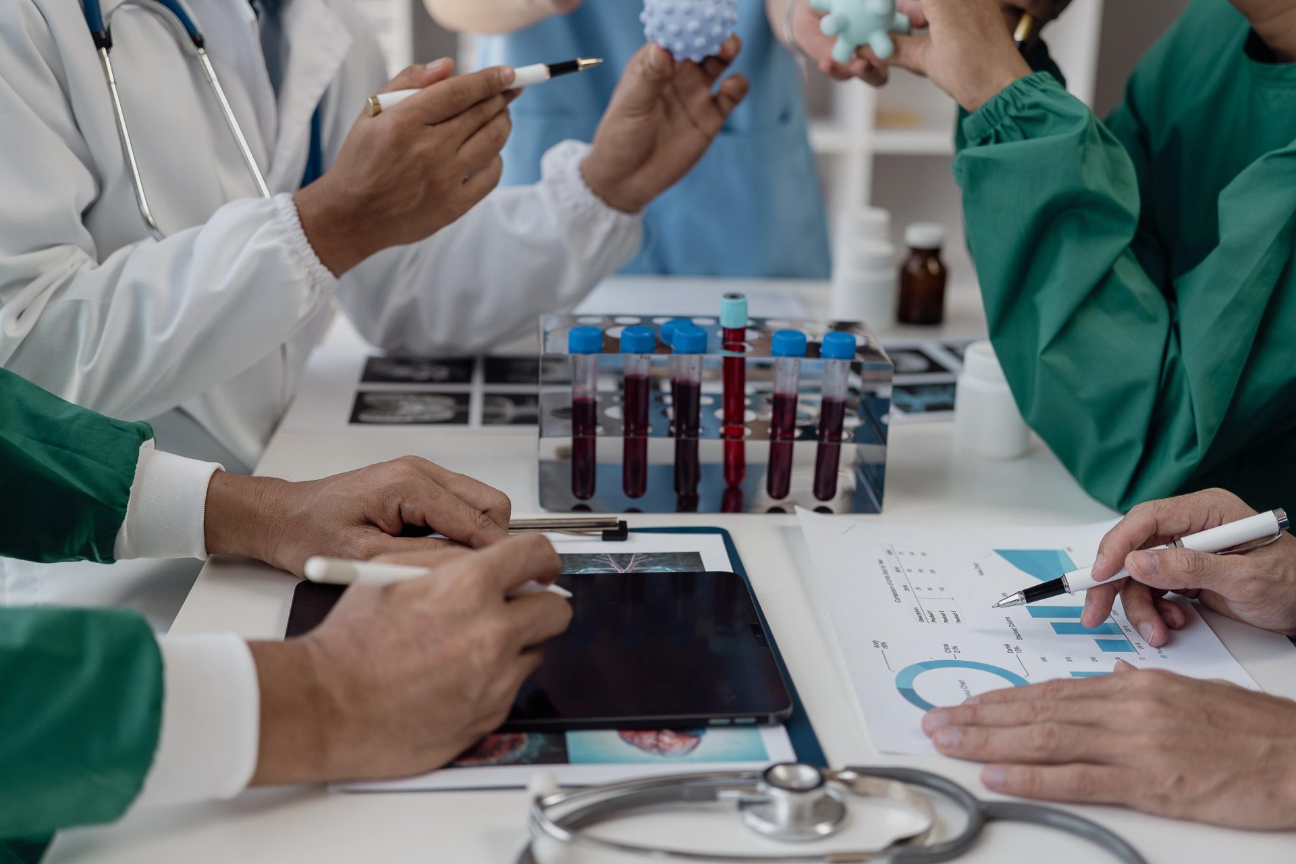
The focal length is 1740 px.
1. How far is the printed chart paper at pixel (x=958, y=631) away from the tablet computer at pixel (x=638, y=657)?
(A) 10.9 cm
(B) 16.3 cm
(B)
2. What depth does the camera see the white pen at pixel (x=1190, y=542) at?
(A) 50.2 cm
(B) 85.0 cm
(B)
3. the camera and the point at (x=722, y=497) less than 60 cm apart?
(A) No
(B) Yes
(A)
4. I'm trying to figure out if the blood sample tube at pixel (x=734, y=386) or the printed chart paper at pixel (x=958, y=631) is closer to the camera. Which?
(A) the printed chart paper
(B) the blood sample tube
(A)
5. Estimate how far from the lens the tablet computer is.
(A) 187.5 cm
(B) 80.2 cm
(C) 122.6 cm
(D) 52.4 cm
(B)
